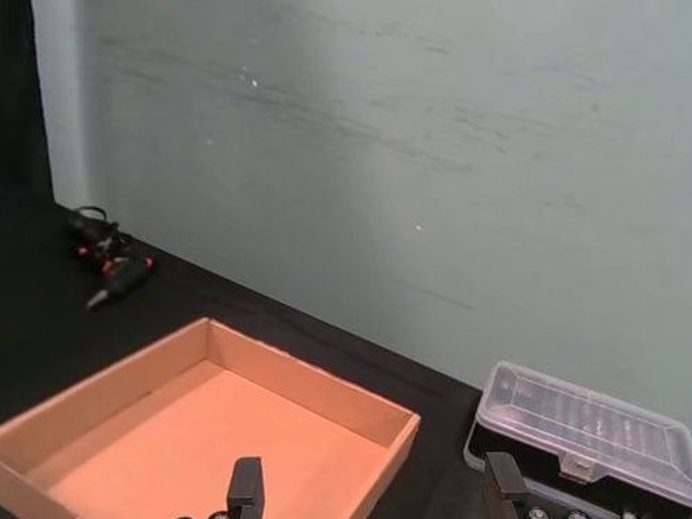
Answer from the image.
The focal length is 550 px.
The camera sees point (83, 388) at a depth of 0.357 m.
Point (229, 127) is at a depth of 0.922 m.
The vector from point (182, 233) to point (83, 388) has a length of 0.717 m.
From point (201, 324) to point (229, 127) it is 0.543 m.
